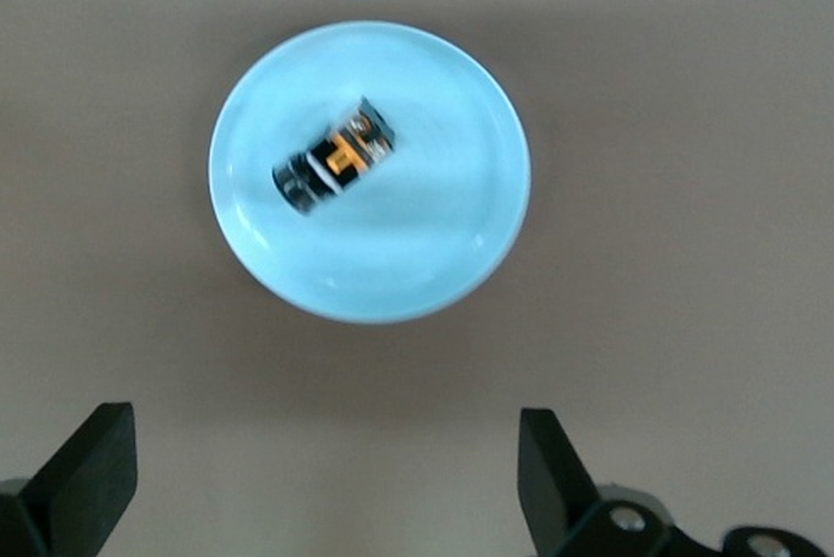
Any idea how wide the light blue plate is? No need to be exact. 18 cm
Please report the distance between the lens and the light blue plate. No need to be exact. 40 cm
